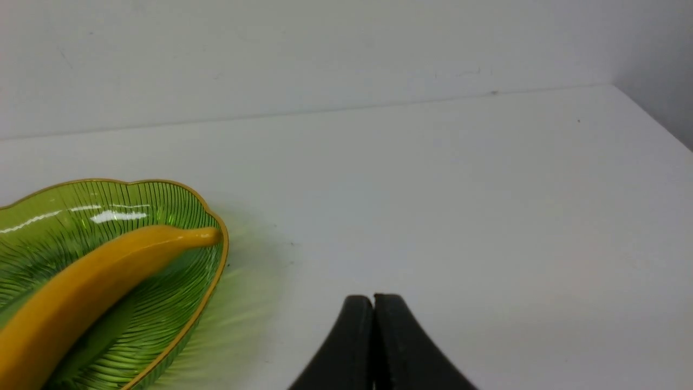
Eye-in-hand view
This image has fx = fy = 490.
* **the banana located at [98, 277] camera range:** 31.2 cm
* **estimated depth of the plate located at [179, 289]:** 34.2 cm
* **z offset the spot at pixel [378, 83] from the spot at pixel [549, 274]:** 22.1 cm
* **Distance (the banana located at [98, 277], the plate located at [179, 289]):** 5.2 cm
* **the spot at pixel [161, 236] z distance from camera:** 33.7 cm
* **the spot at pixel [105, 137] z-depth:** 55.2 cm
* **nearest to cam (the spot at pixel [615, 361]|the spot at pixel [79, 113]):** the spot at pixel [615, 361]
